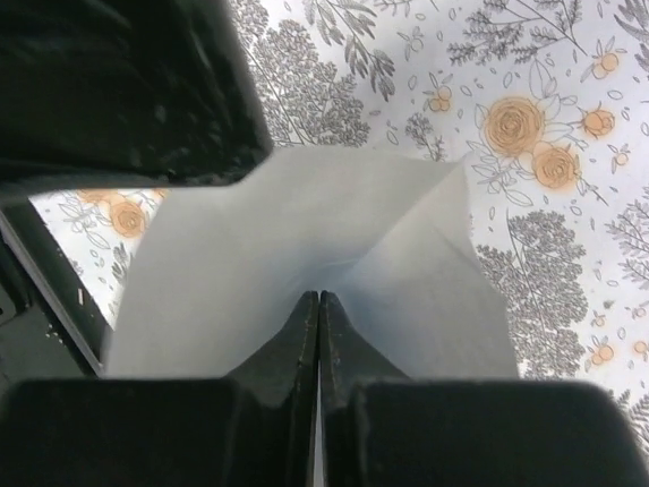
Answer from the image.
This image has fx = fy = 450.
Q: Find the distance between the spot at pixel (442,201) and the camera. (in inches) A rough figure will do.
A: 12 inches.
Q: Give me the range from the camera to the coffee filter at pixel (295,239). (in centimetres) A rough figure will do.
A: 31 centimetres.
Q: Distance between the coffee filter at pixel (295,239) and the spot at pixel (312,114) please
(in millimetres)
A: 88 millimetres.
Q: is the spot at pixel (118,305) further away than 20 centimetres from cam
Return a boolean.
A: True
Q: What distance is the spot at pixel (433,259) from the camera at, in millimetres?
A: 320 millimetres.
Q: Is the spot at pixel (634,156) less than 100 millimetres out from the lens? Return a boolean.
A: False
